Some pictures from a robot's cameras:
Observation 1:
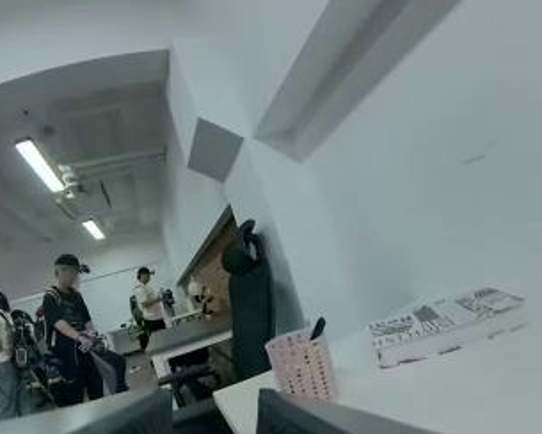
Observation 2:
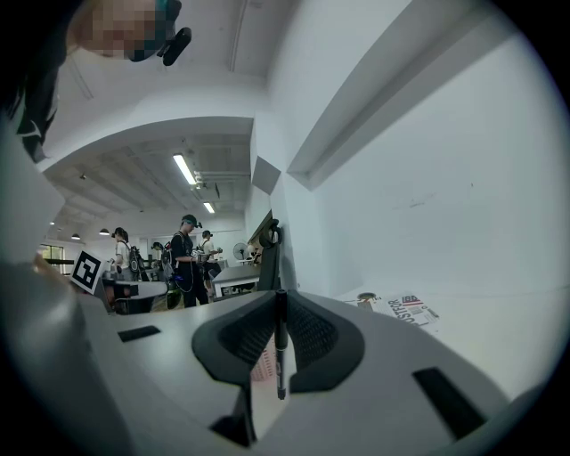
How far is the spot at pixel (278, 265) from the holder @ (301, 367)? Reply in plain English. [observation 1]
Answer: Close to 27.0 inches.
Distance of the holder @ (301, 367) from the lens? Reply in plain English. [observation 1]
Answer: Estimated at 13.5 inches.
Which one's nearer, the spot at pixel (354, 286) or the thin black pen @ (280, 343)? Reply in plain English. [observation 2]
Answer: Should be the thin black pen @ (280, 343).
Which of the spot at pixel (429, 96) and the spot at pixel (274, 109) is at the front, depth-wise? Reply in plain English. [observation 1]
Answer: The spot at pixel (429, 96).
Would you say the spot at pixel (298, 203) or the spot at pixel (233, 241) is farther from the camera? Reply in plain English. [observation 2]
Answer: I think the spot at pixel (233, 241).
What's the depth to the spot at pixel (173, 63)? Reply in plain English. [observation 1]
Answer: Maybe 46.9 inches.
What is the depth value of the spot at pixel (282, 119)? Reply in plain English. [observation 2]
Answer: 33.1 inches, roughly.
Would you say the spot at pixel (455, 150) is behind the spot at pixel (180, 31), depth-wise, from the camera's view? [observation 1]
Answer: no
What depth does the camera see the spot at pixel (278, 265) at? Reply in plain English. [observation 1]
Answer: About 40.5 inches from the camera.
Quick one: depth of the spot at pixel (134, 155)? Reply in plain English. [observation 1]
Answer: Depth: 124.9 inches.
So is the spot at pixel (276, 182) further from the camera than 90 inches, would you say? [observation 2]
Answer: no
